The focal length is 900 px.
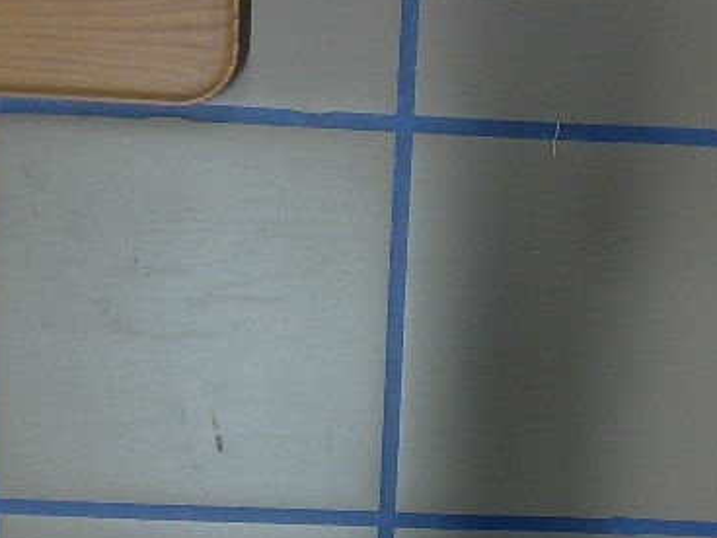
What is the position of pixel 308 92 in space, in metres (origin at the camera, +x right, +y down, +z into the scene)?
(-0.028, -0.100, 0.519)

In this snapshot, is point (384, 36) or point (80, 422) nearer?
point (384, 36)

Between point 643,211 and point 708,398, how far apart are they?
12.1cm

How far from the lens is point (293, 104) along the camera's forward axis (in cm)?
52.1

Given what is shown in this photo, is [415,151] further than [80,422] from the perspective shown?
No

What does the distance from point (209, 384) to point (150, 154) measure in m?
0.14

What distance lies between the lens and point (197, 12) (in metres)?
0.52

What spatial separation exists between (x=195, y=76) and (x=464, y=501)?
0.29 meters

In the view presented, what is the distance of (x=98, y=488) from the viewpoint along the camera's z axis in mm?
561

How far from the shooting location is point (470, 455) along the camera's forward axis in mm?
541

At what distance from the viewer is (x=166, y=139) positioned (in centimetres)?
52.9

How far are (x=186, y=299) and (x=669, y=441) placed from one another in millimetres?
301

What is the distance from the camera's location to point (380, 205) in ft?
1.72

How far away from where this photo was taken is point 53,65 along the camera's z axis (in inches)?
20.74

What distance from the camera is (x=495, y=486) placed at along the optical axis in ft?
1.78

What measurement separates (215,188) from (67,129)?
0.291 ft

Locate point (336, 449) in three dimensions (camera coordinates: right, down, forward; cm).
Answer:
(-1.3, 10.9, 54.7)

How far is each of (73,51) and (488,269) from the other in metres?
0.26

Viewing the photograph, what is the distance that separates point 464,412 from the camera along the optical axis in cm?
53.8

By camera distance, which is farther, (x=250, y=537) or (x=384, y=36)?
(x=250, y=537)

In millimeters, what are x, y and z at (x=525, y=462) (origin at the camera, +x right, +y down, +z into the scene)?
(101, 118, 539)
